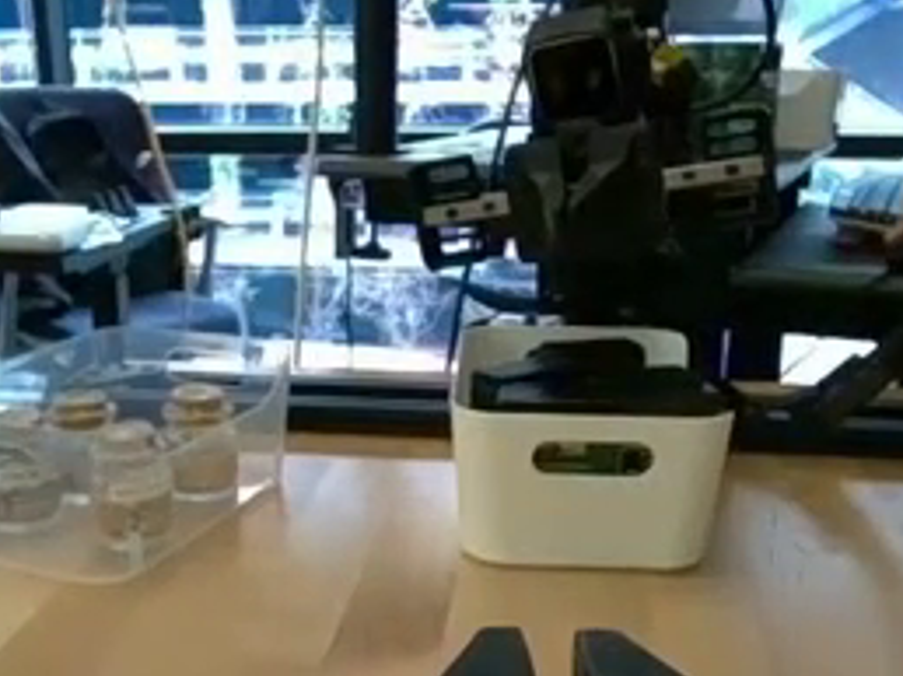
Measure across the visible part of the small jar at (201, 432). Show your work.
True span ≈ 6.4 cm
Endpoints: (201, 383), (201, 495)
Span in the image = 495 − 383 = 112 px
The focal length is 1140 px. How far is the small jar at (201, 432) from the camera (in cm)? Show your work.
Depth = focal length × true span ÷ span in the image = 1140 × 6.4 ÷ 112 = 65.1 cm
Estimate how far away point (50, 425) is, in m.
0.595
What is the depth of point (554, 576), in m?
0.561
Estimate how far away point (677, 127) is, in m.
0.561
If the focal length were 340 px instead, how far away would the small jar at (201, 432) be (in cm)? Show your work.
Depth = focal length × true span ÷ span in the image = 340 × 6.4 ÷ 112 = 19.4 cm
